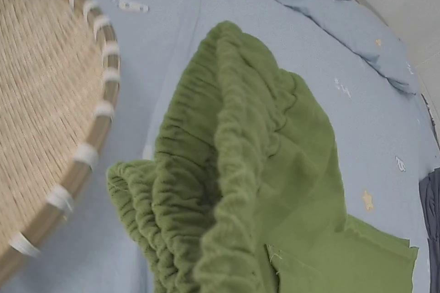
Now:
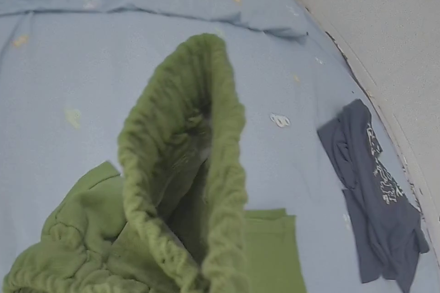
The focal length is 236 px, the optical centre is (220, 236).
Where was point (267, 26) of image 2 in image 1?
[392, 76]
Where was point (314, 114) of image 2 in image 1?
[418, 168]
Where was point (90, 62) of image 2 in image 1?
[283, 46]
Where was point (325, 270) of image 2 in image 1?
out of view
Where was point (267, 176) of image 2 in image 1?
[395, 208]
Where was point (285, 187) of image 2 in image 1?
[403, 222]
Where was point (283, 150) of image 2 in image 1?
[402, 191]
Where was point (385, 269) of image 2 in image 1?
out of view
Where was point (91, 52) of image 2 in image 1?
[281, 38]
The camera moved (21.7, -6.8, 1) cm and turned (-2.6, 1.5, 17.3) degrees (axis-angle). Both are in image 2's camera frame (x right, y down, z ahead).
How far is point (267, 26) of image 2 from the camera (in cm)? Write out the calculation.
In image 1: (392, 76)
Lens distortion: too large to triangulate
Estimated depth ≈ 53.4 cm
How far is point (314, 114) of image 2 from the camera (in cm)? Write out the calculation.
In image 1: (418, 168)
Lens distortion: too large to triangulate
Estimated depth ≈ 50.8 cm
